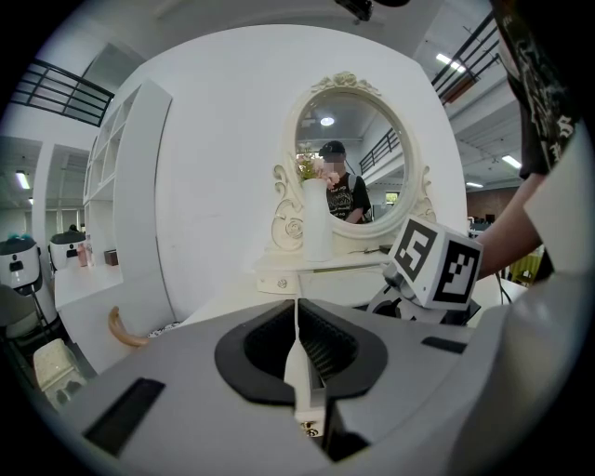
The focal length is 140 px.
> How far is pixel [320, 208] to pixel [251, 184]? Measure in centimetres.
around 28.9 cm
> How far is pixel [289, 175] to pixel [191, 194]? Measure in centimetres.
around 47.8 cm
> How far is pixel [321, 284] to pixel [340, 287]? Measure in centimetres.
around 4.3 cm
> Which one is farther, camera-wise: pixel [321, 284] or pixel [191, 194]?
pixel [191, 194]
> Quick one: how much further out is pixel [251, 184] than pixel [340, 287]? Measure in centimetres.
around 23.4 cm
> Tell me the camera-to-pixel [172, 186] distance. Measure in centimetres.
around 56.2 cm
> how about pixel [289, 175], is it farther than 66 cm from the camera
no
